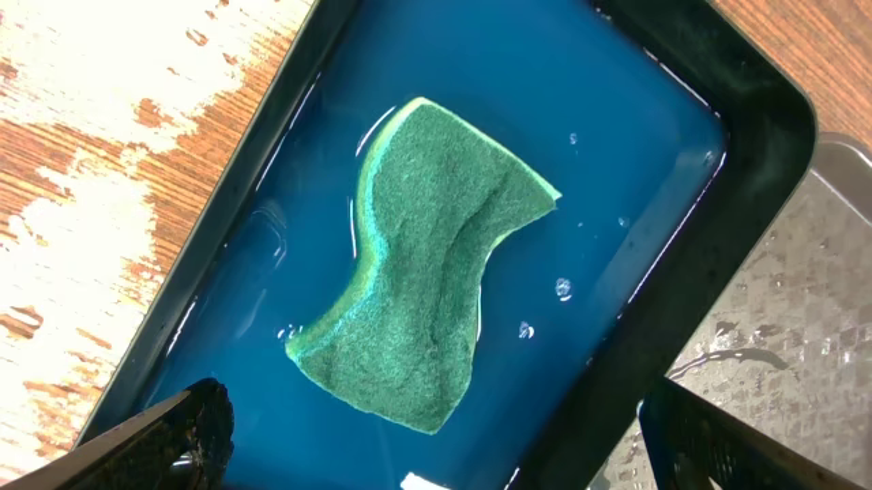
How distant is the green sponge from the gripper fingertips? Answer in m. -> About 0.073 m
